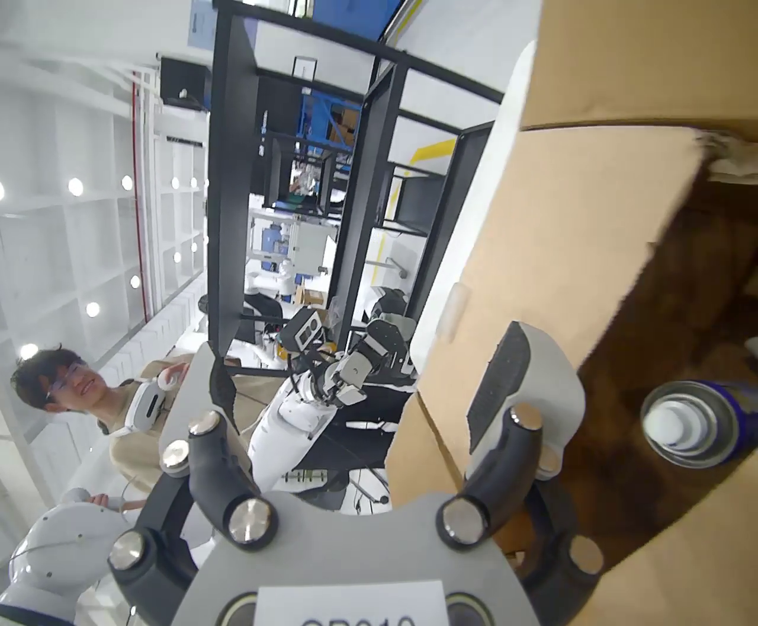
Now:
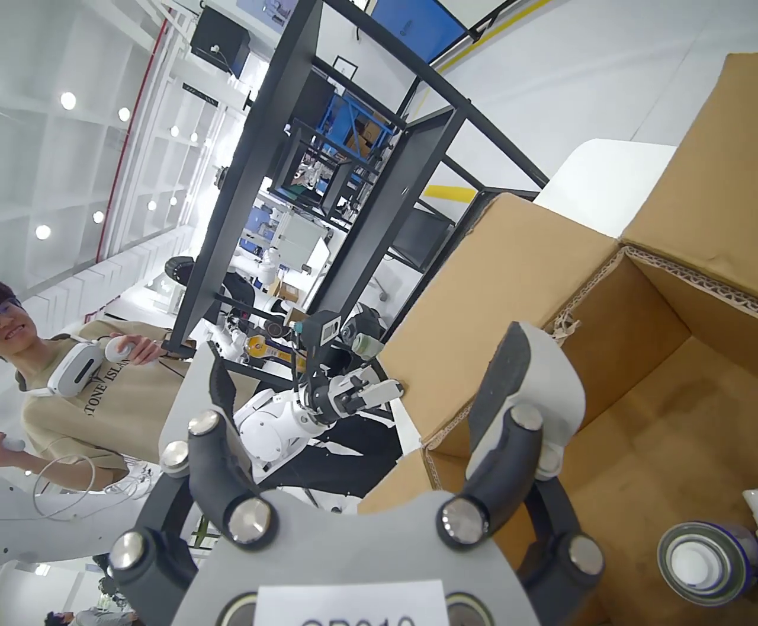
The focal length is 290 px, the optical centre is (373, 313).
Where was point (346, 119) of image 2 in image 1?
[322, 114]
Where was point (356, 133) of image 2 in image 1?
[336, 124]
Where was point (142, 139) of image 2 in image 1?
[150, 200]
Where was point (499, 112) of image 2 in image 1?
[465, 53]
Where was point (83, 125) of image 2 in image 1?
[96, 204]
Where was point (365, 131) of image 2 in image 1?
[343, 119]
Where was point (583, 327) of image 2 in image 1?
hidden
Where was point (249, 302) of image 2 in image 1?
[278, 315]
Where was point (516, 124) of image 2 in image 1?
[485, 58]
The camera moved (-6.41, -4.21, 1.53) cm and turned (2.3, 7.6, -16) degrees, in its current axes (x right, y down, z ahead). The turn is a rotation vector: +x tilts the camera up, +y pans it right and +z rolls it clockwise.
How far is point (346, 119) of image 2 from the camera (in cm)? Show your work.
Match in image 1: (322, 114)
Lens distortion: too large to triangulate
Depth by eye: about 319.4 cm
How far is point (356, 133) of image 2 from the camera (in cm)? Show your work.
Match in image 1: (336, 124)
Lens distortion: too large to triangulate
Depth by eye: about 322.9 cm
